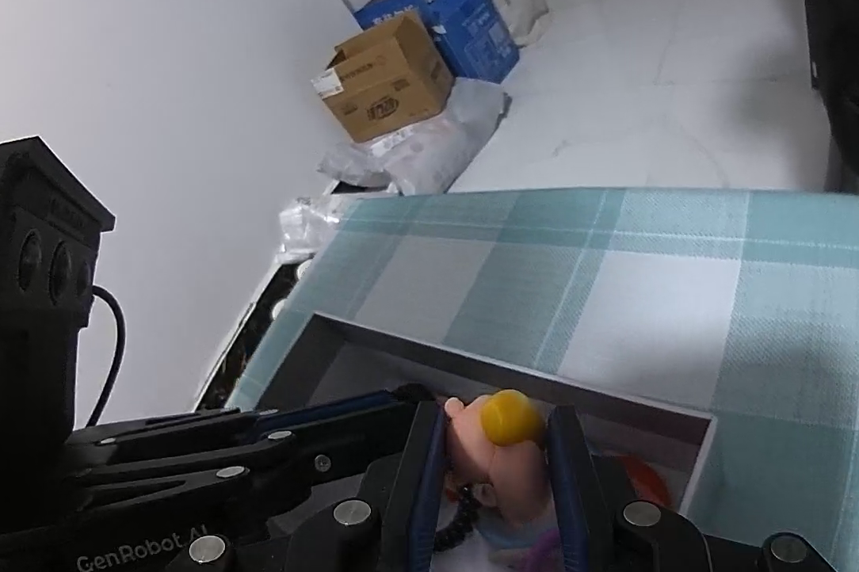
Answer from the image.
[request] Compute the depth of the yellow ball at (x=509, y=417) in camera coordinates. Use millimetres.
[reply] 106 millimetres
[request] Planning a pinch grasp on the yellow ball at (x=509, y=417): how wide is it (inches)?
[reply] 0.5 inches
